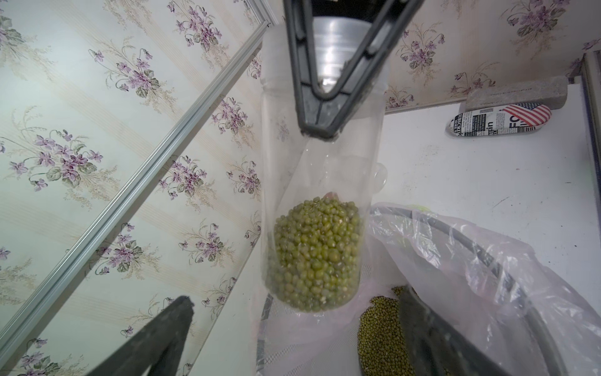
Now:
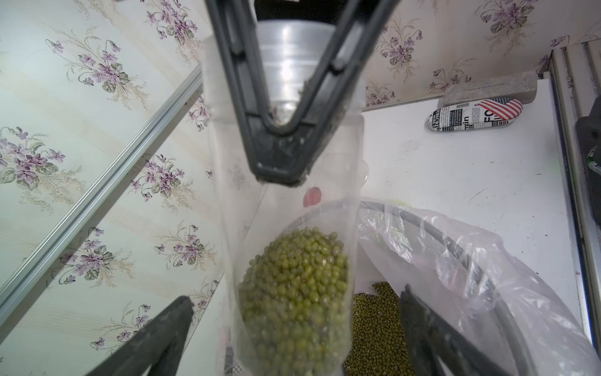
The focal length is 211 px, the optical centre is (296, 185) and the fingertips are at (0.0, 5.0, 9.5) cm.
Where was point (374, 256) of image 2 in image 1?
[400, 261]
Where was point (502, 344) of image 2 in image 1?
[533, 350]
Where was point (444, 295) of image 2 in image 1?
[471, 300]
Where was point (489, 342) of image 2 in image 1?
[520, 347]
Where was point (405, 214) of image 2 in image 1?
[433, 221]
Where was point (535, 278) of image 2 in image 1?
[568, 288]
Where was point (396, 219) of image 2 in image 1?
[424, 226]
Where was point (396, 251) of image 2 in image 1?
[423, 256]
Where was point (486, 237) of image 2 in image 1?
[517, 247]
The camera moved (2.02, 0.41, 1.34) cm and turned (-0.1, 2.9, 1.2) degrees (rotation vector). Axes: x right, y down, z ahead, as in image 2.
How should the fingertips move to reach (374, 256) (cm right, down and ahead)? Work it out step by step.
Match in image 1: (400, 261)
Lens distortion: small
Without the rotation = (400, 261) rotated by (0.1, -2.9, -1.2) degrees = (388, 257)
Parallax in x = 388 − 374 = 14 px
Pixels from centre = 388 − 296 = 92 px
Depth = (focal length × move right − pixels from centre × move ahead) ÷ parallax = (211 × 2.02 − 92 × 1.34) ÷ 14 = (426.22 − 123.28) ÷ 14 = 302.94 ÷ 14 = 21.6 cm
Right of the camera ≈ 8.0 cm
Down from the camera ≈ 6.8 cm
Offset = (right, down, depth) − fingertips = (8.0, 6.8, 21.6) − (0.0, 5.0, 9.5) = (8.0, 1.8, 12.1) cm
Between the fingers? no
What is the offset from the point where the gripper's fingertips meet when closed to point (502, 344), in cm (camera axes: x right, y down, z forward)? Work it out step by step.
Match in image 1: (533, 350)
Lens distortion: small, but non-square pixels can throw off triangulation
Estimated depth ≈ 12.4 cm
Right of the camera ≈ 12.1 cm
Down from the camera ≈ 8.8 cm
Offset = (right, down, depth) − fingertips = (12.1, 8.8, 12.4) − (0.0, 5.0, 9.5) = (12.1, 3.8, 2.9) cm
Between the fingers? no
